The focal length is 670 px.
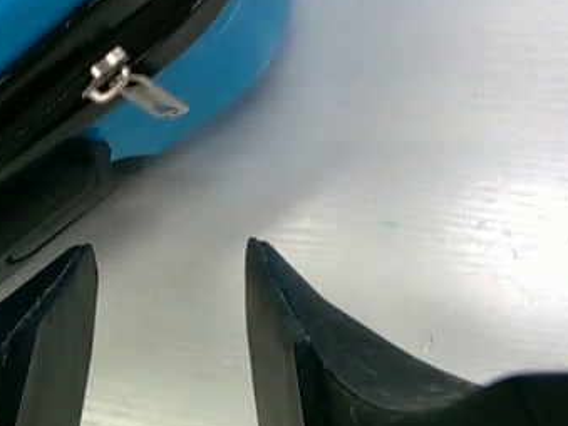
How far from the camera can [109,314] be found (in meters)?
0.28

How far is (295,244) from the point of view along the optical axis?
26.8cm

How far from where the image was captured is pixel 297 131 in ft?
0.90

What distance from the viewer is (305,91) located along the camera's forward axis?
0.899ft

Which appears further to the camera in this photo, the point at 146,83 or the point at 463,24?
the point at 463,24

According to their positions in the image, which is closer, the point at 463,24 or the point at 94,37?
the point at 94,37

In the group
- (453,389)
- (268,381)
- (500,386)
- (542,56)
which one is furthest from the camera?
(542,56)

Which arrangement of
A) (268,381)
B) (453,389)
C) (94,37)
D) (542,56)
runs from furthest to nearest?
(542,56)
(94,37)
(268,381)
(453,389)

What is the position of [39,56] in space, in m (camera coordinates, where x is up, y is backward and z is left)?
(0.034, -0.138, 0.053)

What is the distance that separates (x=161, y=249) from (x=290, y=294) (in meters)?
0.18

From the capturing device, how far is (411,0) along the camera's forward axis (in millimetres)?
269

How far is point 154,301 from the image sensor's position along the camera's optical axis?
27.9 cm

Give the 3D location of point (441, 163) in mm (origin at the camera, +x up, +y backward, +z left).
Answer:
(19, -259, -58)

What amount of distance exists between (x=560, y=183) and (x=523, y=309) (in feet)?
0.15

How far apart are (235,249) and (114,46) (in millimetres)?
139

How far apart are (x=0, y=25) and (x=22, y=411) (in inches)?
3.25

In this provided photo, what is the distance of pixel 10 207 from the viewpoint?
18.4 centimetres

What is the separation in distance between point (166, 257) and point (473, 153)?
0.13 meters

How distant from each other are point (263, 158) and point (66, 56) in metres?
0.14

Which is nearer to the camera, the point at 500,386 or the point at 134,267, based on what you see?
the point at 500,386

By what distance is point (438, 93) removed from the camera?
263 millimetres

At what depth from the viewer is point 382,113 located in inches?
10.48

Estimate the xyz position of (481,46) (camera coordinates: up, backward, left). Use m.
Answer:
(0.064, -0.261, -0.075)
